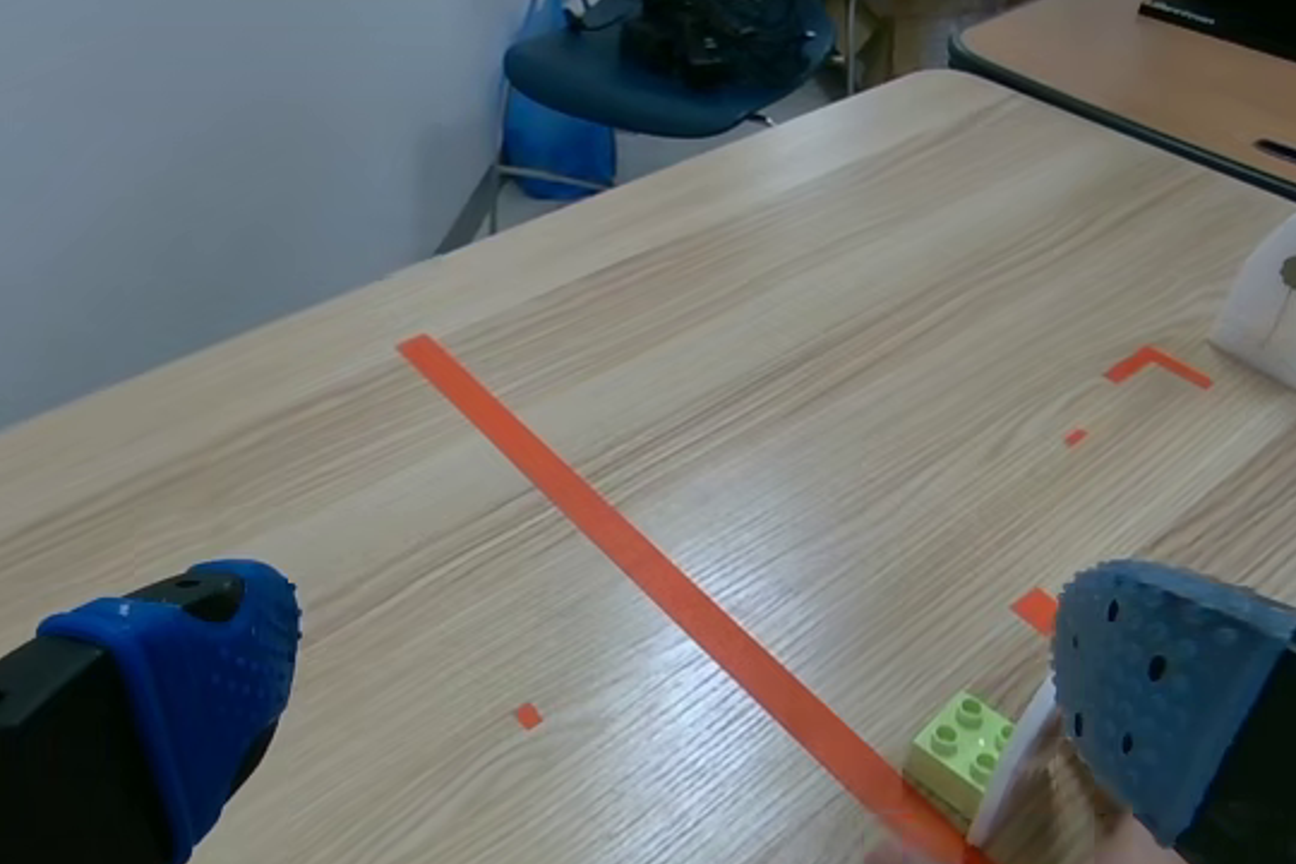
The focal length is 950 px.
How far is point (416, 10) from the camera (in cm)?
141.0
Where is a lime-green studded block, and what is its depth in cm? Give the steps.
Pixel: (956, 754)
Opposite edges: (934, 793), (990, 709)
Size in pixels = √((990 − 934)² + (793 − 709)²) = 101 px
Real size ≈ 3.7 cm
Distance from the camera = focal length × real size ÷ size in pixels = 950 × 3.7 ÷ 101 = 34.8 cm
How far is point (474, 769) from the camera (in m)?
0.345
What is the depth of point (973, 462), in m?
0.450
